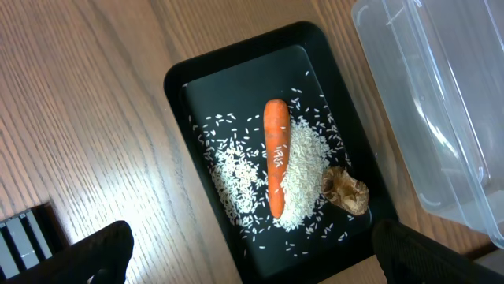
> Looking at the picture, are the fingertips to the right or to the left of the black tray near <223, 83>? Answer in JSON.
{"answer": "right"}
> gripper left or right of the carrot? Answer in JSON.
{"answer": "left"}
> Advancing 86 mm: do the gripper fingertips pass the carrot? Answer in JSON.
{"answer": false}
